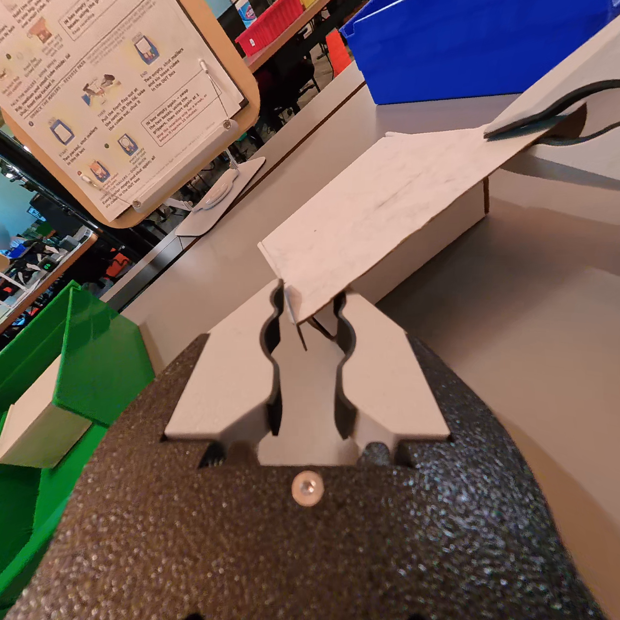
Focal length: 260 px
<question>0.1 m — is the point at (549, 30) closer than that to the camera? Reply YES or NO.</question>
<answer>NO</answer>
<question>Please identify which of the point at (118, 593) and the point at (346, 124) is nearest the camera.</question>
<answer>point at (118, 593)</answer>
<question>Please estimate how far the point at (549, 30) lies from the point at (3, 485). In meters, please. Digits only.</question>
<answer>0.668</answer>
<question>Range to the point at (165, 247) in meters? Digits only.</question>
<answer>0.580</answer>
<question>What's nearer the camera in this picture, the point at (3, 485) or the point at (4, 203)?</question>
<answer>point at (3, 485)</answer>
<question>Give the depth of the point at (321, 131) relative to the camera. In meters, please. Digits only.</question>
<answer>0.472</answer>
<question>distance the point at (321, 131) and the point at (118, 593)
In meters, please. Digits only.</question>
<answer>0.569</answer>
